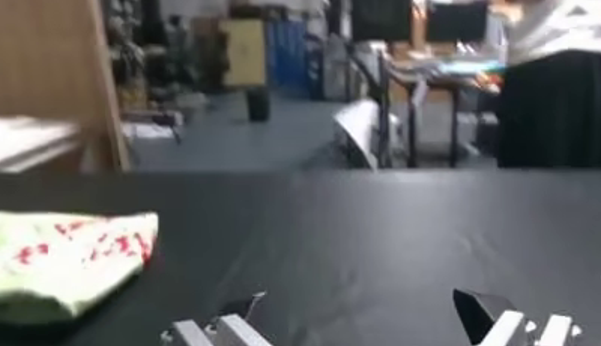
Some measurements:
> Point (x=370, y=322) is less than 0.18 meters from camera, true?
No
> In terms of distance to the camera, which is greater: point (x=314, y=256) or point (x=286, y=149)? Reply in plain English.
Point (x=286, y=149) is deeper.
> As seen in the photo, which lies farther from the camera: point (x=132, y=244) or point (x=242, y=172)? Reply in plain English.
My answer is point (x=242, y=172).
